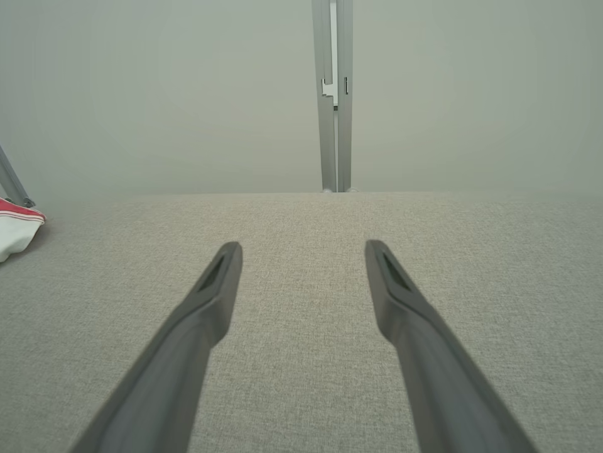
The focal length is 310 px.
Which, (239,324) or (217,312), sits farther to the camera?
(239,324)

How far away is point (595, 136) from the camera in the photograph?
26.02 inches

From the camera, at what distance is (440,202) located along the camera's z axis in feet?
1.436

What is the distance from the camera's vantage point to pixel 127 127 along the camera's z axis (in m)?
0.788

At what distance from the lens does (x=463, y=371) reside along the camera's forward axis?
2.51 inches

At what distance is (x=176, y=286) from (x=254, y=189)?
21.62 inches

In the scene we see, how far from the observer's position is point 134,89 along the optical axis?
2.408 ft

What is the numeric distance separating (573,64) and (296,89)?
1.835 feet

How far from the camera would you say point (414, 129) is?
2.323 feet

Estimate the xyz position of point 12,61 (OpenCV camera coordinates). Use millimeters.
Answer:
(-736, -419, 729)

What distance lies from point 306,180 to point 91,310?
0.593m

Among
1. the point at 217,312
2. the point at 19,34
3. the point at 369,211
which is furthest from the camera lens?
the point at 19,34

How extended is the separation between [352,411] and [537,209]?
37.5 cm

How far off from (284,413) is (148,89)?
784 mm

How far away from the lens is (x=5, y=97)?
0.781m

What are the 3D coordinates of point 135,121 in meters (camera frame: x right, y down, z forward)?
(-0.427, -0.271, 0.776)

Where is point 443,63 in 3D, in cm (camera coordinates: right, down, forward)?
(29.2, -33.4, 63.3)

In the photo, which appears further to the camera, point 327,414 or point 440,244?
point 440,244

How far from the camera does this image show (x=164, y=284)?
0.318 meters

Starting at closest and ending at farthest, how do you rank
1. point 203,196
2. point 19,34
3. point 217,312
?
point 217,312 → point 203,196 → point 19,34

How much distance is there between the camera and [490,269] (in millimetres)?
306

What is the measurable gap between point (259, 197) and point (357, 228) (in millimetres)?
183
